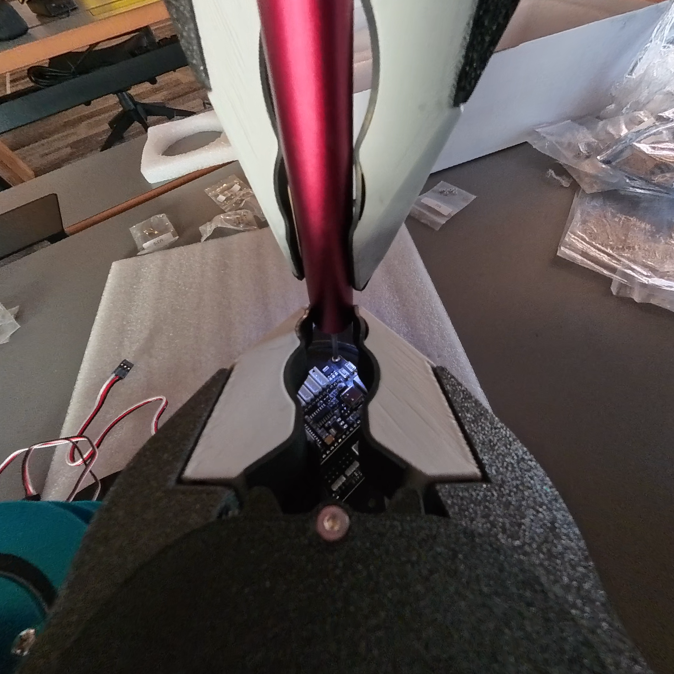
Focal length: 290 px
<question>Can you tell how far pixel (459, 304) is from the camera (inches)?</question>
<answer>Approx. 8.5 inches.</answer>
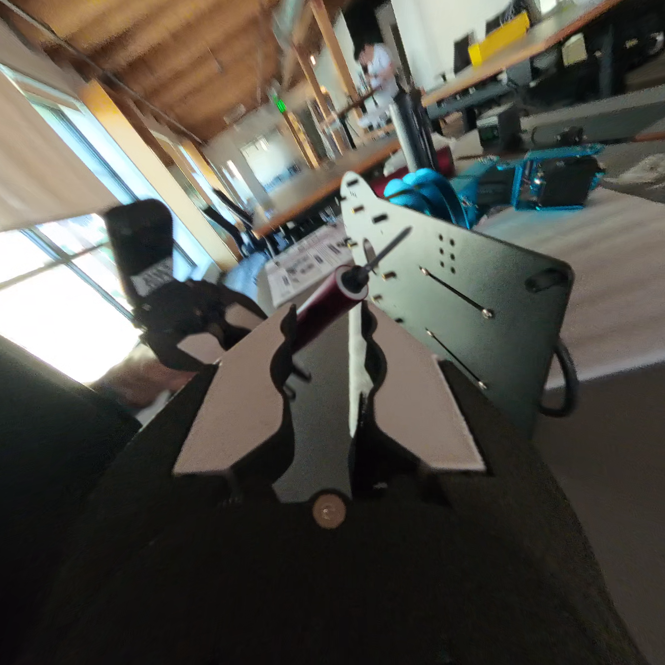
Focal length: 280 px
<question>Can you tell how far pixel (656, 17) is from the camera (inches)?</question>
<answer>Approx. 55.1 inches.</answer>
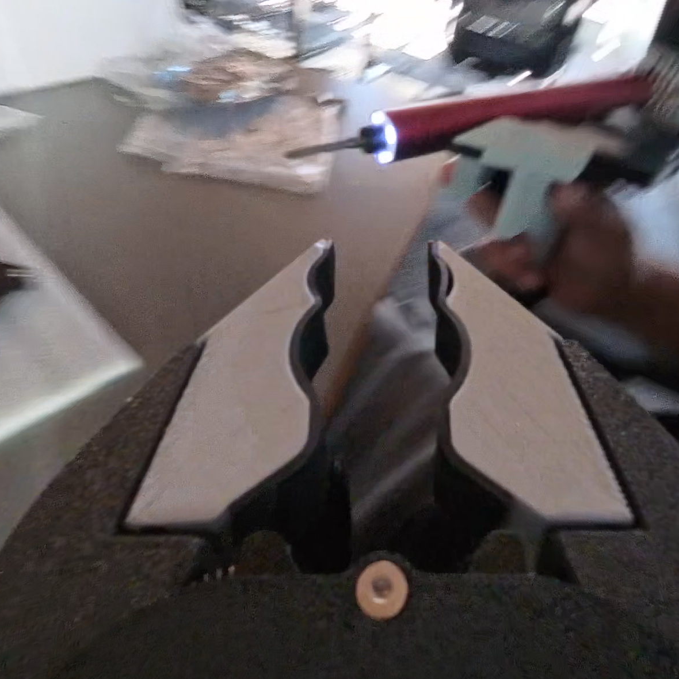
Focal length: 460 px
<question>Can you tell how far the screwdriver located at (511, 104) is from the camera (inches)?</question>
<answer>Approx. 7.2 inches.</answer>
